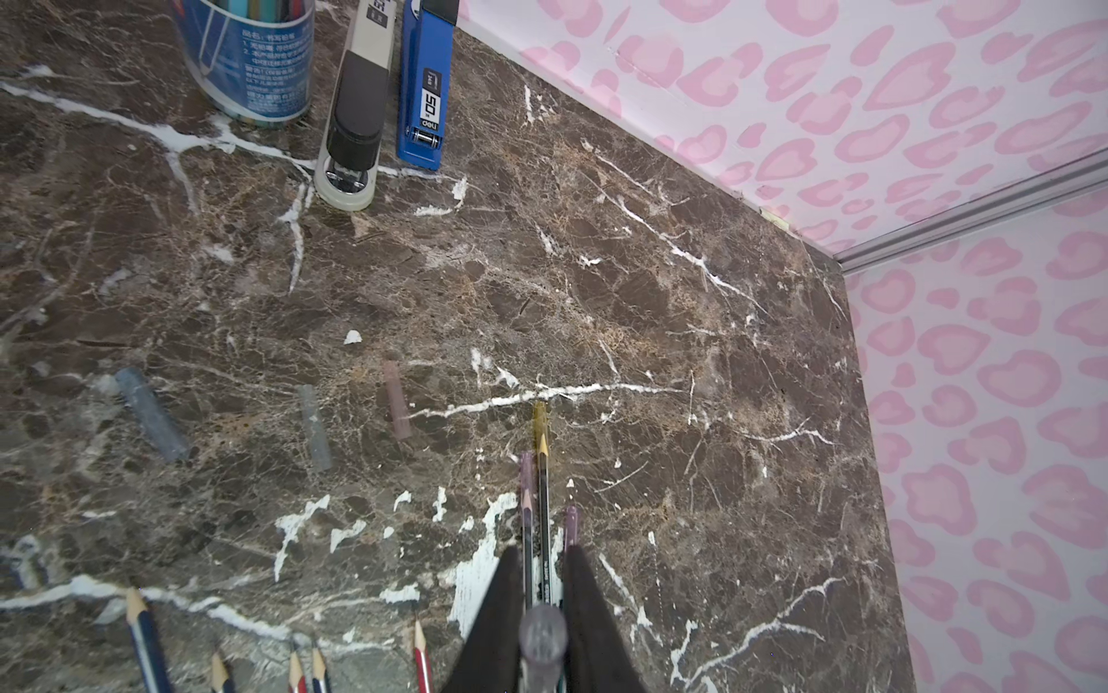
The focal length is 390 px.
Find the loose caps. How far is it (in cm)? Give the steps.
Pixel: (312, 426)
Opposite edges: (304, 385), (324, 471)
Apparent size = √((324 − 304)² + (471 − 385)²) = 88 px
Real size ≈ 4.9 cm
Depth = focal length × real size ÷ apparent size = 390 × 4.9 ÷ 88 = 21.7 cm
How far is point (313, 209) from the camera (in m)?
0.257
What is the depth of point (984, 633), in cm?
51.3
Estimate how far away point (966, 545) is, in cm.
54.0
